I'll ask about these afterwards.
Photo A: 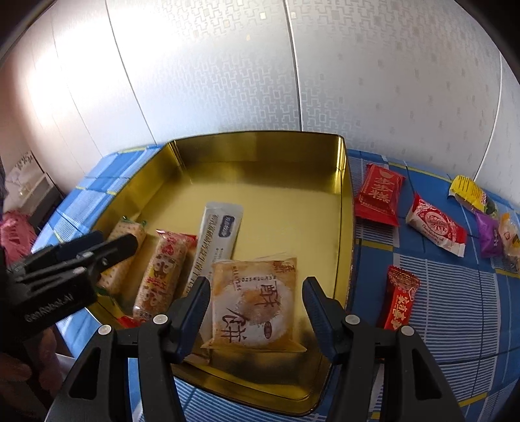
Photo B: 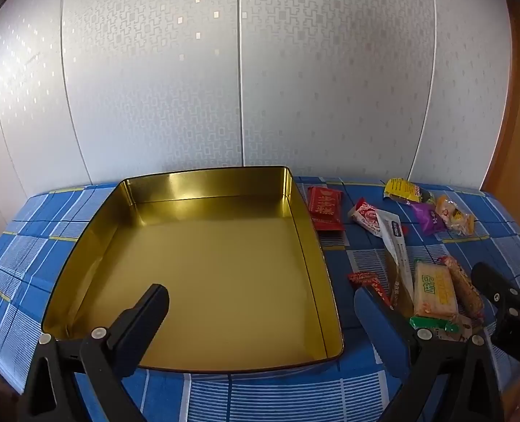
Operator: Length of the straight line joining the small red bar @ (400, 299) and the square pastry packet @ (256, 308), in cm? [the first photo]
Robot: 11.5 cm.
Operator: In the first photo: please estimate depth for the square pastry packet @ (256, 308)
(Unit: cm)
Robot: 13.4 cm.
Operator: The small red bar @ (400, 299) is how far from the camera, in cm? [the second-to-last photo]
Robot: 12.2 cm.
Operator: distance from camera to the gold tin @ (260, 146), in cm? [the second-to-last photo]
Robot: 27.0 cm.
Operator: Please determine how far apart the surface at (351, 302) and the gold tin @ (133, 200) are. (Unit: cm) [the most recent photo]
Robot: 36.7 cm.
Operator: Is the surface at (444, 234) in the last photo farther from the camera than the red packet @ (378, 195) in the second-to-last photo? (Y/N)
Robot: Y.
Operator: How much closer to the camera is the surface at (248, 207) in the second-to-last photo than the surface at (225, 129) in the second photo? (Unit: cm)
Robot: 16.0 cm.
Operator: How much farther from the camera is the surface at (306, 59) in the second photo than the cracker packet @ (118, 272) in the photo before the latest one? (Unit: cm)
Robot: 13.8 cm.
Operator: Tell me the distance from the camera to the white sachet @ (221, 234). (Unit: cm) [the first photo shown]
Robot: 20.6 cm.
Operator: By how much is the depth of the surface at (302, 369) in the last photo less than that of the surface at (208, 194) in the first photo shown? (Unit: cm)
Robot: 11.0 cm.
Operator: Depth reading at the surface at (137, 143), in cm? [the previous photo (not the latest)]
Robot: 49.3 cm.
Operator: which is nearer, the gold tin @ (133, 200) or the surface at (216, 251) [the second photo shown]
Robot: The surface at (216, 251).
